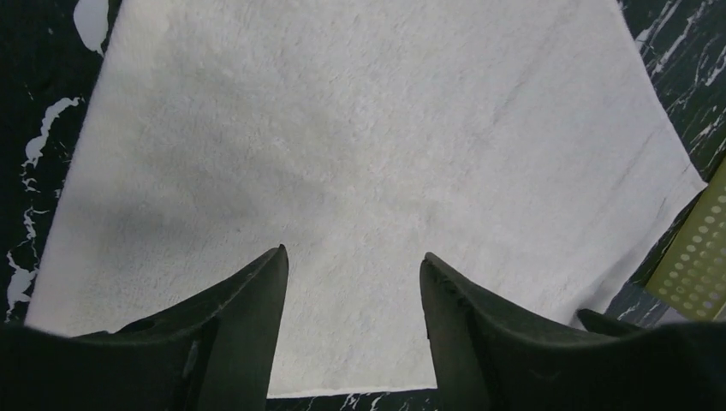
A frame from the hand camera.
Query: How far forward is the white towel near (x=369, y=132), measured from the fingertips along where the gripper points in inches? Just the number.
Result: 2.4
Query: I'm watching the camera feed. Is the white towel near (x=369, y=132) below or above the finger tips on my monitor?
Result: above
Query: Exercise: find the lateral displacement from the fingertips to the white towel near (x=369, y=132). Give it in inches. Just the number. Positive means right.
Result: +0.3
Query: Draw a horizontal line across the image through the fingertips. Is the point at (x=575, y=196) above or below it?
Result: above
